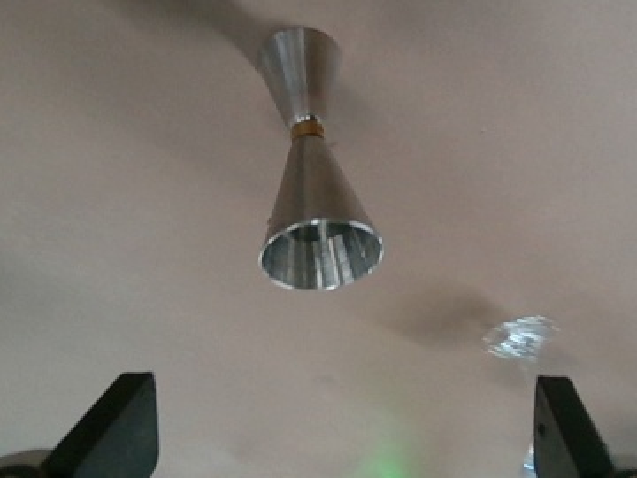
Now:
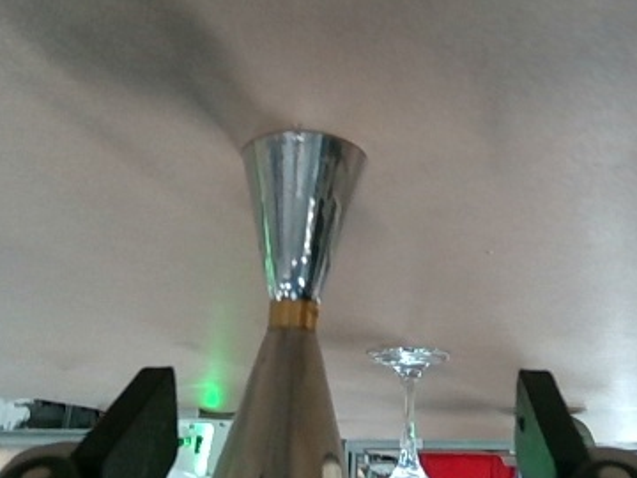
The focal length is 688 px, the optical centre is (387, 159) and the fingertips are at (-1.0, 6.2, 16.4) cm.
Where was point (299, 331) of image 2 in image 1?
[307, 136]
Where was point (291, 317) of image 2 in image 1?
[300, 130]
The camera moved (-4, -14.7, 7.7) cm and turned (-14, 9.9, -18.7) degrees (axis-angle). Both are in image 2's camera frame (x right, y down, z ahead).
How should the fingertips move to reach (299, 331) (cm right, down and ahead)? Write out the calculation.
Match in image 1: (307, 136)
Lens distortion: small
Corrected for the turn = (307, 136) rotated by (14, -9.9, 18.7) degrees = (219, -86)
Shift in y = -86 - 331 = -417 px
Pixels from centre = -86 - 159 = -245 px
Depth = (focal length × move down - pixels from centre × move ahead) / shift = (688 × (-14.7) - (-245) × 7.7) / (-417) = (-10113.6 - (-1886.5)) / (-417) = -8227.1 / (-417) = 19.7 cm
Right of the camera = (x - centre x) × depth / focal length = (299 - 387) × 19.7 / 688 = -2.5 cm
Down from the camera = (y - centre y) × depth / focal length = (331 - 159) × 19.7 / 688 = 4.9 cm
Offset = (right, down, depth) - fingertips = (-2.5, 4.9, 19.7) - (-1.0, 6.2, 16.4) = (-1.5, -1.3, 3.3) cm
Would the fingertips close on that exact spot? no
